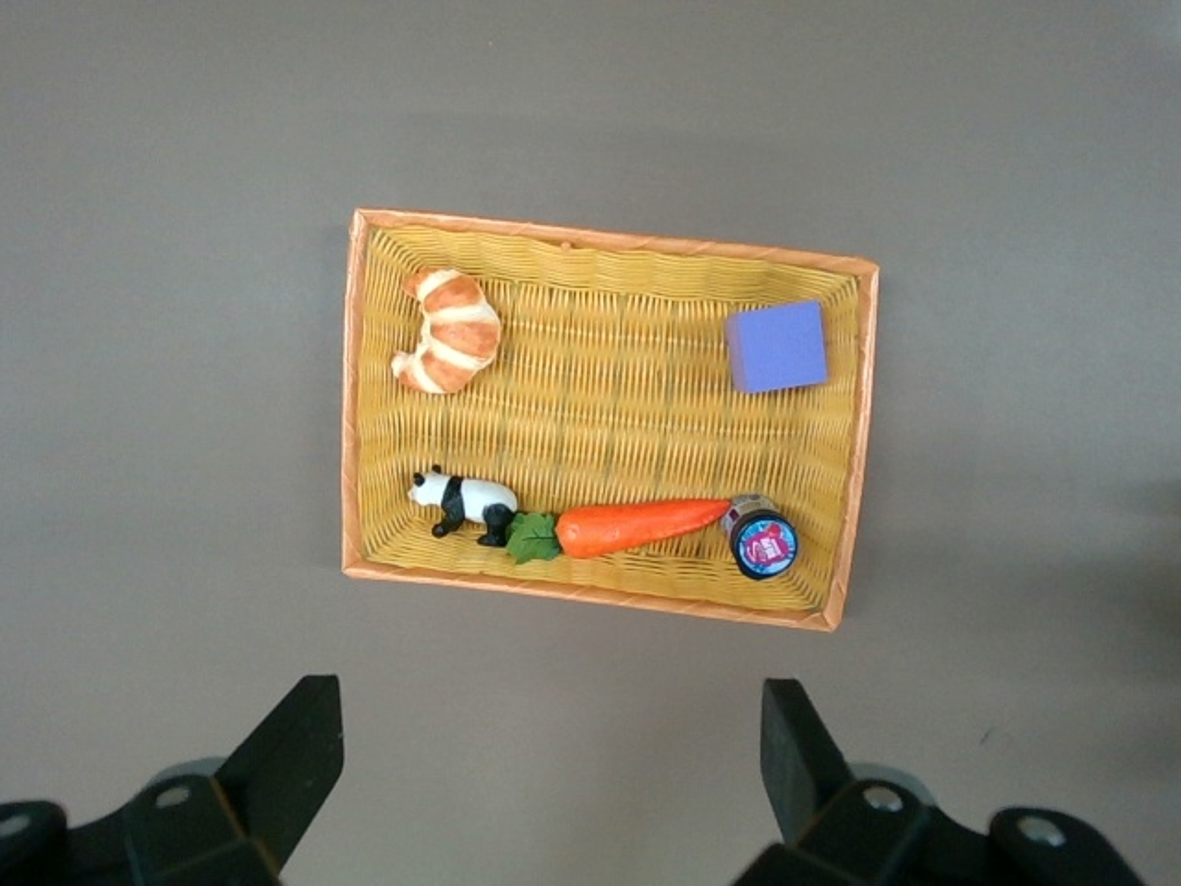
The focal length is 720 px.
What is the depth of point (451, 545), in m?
0.597
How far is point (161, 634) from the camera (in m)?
0.645
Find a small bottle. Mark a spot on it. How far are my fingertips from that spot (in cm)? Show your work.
Where the fingertips would meet: pixel (551, 721), depth ≈ 16.4 cm
Small bottle: pixel (764, 545), depth ≈ 51.7 cm
Ahead = object depth - fingertip depth = 51.7 - 16.4 = 35.3 cm
Right of the fingertips ≈ 13.2 cm
Down from the fingertips ≈ 0.6 cm
Distance = sqrt(ahead^2 + right^2 + down^2) = sqrt(35.3^2 + 13.2^2 + 0.6^2) = 37.7 cm
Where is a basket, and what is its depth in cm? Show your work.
Pixel: (609, 401)
Opposite edges: (343, 389), (864, 445)
Span in pixels = sqrt((864 - 343)^2 + (445 - 389)^2) = 524 px
True span ≈ 39.9 cm
Depth = focal length * true span / span in pixels = 720 * 39.9 / 524 = 54.8 cm
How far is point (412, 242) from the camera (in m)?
0.560
